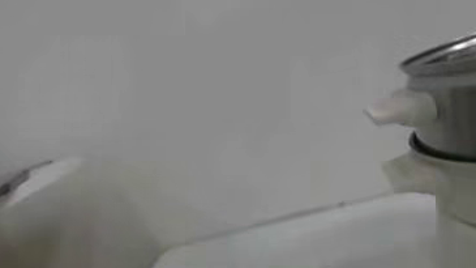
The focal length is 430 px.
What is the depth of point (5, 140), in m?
0.761
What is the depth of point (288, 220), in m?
0.728
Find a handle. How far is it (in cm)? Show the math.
Position in the image: (407, 109)
Endpoints: (372, 106), (436, 108)
Size in the image = sqrt((436 - 372)^2 + (108 - 106)^2) = 64 px
Real size: about 5.1 cm
Depth = focal length * real size / size in the image = 430 * 5.1 / 64 = 34.3 cm
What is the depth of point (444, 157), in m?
0.328
